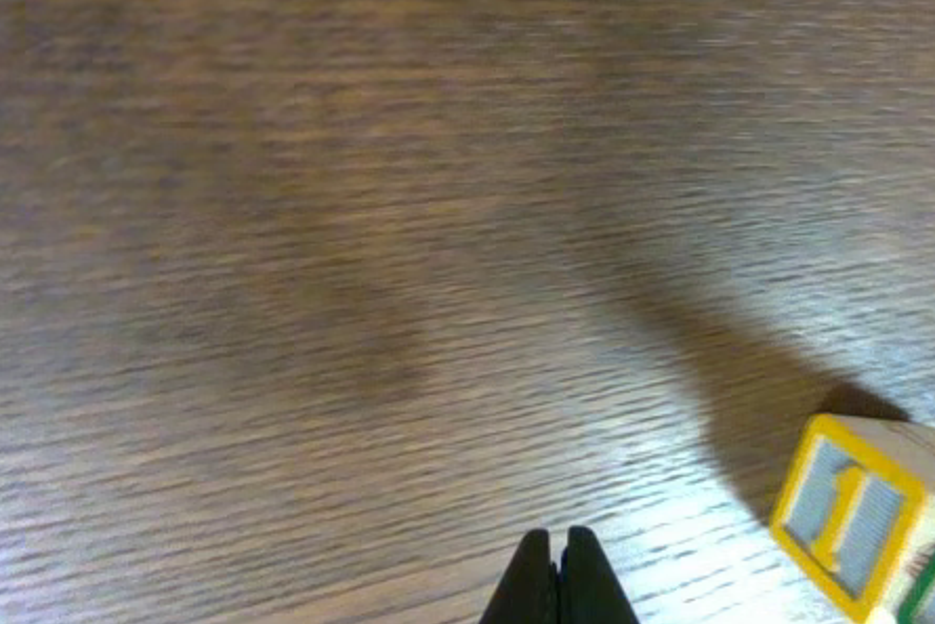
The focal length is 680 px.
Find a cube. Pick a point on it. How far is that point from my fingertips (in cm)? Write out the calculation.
Where the fingertips would meet: pixel (559, 564), depth ≈ 9.5 cm
Cube: pixel (883, 477), depth ≈ 12.3 cm
Ahead = object depth - fingertip depth = 12.3 - 9.5 = 2.8 cm
Right of the fingertips ≈ 5.8 cm
Down from the fingertips ≈ -0.6 cm
Total distance = √(ahead² + right² + down²) = √(2.8² + 5.8² + (-0.6)²) = 6.5 cm
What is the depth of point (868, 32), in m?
0.114
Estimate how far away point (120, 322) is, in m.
0.093
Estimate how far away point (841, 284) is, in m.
0.131
